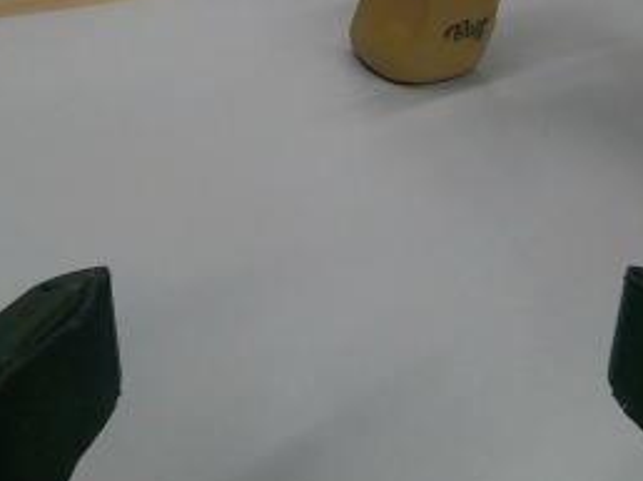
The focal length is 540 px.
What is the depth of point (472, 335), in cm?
18.9
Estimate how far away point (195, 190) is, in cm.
23.2
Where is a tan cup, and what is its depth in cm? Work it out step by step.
Pixel: (429, 16)
Opposite edges: (352, 21), (494, 21)
Size in the image = 494 − 352 = 142 px
Real size ≈ 8.2 cm
Depth = focal length × real size ÷ size in the image = 540 × 8.2 ÷ 142 = 31.2 cm
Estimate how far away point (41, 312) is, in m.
0.074
